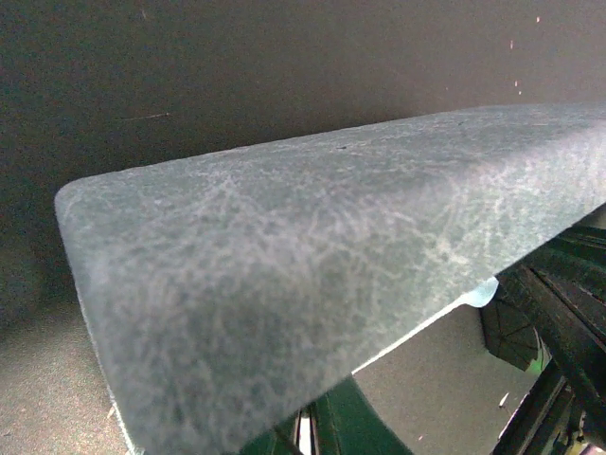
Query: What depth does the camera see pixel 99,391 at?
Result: 10.3 centimetres.
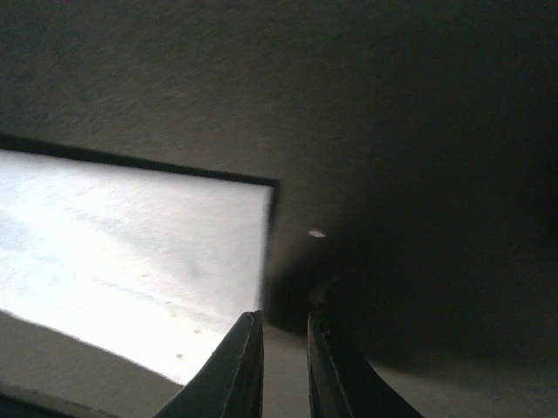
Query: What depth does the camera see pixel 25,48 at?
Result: 9.5 centimetres.
